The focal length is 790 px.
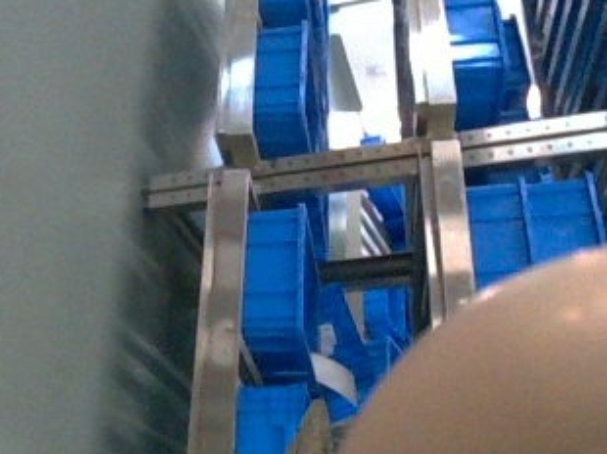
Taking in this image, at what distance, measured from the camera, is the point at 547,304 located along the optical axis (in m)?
0.070

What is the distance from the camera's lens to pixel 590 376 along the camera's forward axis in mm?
63

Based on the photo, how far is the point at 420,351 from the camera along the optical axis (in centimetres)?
7.7

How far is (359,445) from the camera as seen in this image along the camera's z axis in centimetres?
7.3

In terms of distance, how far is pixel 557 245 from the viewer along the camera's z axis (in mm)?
1777

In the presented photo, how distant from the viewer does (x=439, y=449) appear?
6.5 centimetres

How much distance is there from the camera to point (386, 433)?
0.070 m

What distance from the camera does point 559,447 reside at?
2.40 inches

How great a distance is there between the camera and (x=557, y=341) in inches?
2.62
